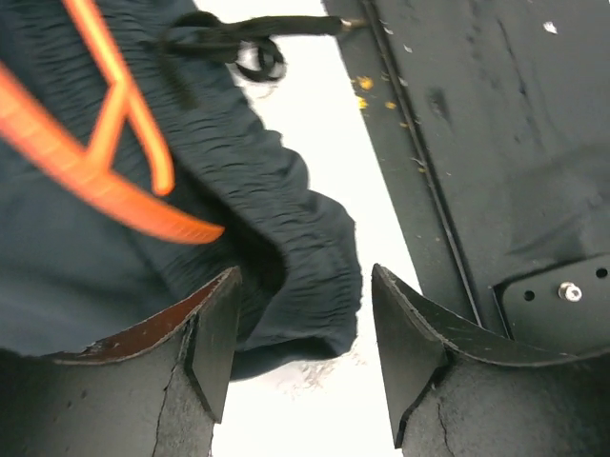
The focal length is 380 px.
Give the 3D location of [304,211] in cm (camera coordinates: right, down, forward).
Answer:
(-0.3, -0.9, 18.3)

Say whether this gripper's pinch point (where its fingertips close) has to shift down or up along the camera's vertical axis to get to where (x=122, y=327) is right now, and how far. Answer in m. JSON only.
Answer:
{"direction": "down", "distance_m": 0.035}

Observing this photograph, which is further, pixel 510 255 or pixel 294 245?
pixel 510 255

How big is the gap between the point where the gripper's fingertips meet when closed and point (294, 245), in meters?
0.017

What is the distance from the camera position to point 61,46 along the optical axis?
0.661ft

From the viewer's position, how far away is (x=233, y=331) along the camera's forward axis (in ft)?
0.429

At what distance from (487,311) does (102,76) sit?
0.867ft

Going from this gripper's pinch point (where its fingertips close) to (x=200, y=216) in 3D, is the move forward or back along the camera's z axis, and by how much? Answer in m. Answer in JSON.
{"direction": "forward", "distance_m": 0.061}

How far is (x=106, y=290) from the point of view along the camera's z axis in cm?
21.3

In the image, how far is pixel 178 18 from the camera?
21.1 cm

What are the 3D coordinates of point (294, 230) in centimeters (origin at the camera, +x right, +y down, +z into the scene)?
(-0.7, 0.0, 16.7)

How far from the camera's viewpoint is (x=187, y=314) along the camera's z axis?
9.5cm

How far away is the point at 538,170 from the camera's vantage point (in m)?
0.210

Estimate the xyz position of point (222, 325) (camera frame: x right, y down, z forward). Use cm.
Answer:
(-2.7, 2.9, 11.5)

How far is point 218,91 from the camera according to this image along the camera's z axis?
0.696 feet

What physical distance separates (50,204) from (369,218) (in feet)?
0.597

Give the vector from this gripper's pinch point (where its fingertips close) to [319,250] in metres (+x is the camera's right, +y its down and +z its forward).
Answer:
(0.006, -0.010, 0.013)

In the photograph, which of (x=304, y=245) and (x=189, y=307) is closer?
(x=189, y=307)

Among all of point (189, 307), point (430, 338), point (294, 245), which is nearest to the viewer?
point (430, 338)

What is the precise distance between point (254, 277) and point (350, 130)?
0.103 meters

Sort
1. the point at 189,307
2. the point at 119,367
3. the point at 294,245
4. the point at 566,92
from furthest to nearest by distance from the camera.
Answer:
1. the point at 566,92
2. the point at 294,245
3. the point at 189,307
4. the point at 119,367

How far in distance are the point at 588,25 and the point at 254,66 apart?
0.186m

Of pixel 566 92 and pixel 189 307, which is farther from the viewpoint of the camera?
pixel 566 92

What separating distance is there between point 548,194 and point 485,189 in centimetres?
3.4

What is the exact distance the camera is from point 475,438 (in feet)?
0.203

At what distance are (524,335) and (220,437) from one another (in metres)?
0.203

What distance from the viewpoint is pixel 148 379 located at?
0.064 meters
